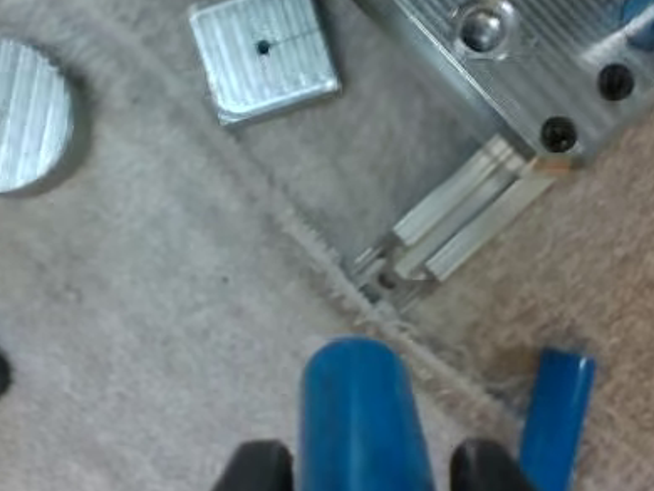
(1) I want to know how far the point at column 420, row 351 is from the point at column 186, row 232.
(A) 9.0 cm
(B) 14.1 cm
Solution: A
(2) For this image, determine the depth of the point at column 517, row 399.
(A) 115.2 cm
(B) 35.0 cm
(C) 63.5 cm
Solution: B
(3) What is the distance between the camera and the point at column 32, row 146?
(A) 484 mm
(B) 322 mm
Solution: B
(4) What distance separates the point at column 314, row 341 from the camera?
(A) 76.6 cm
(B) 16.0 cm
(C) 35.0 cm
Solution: C
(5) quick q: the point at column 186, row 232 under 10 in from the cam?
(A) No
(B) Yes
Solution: A
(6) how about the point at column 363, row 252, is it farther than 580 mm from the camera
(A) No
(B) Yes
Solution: A
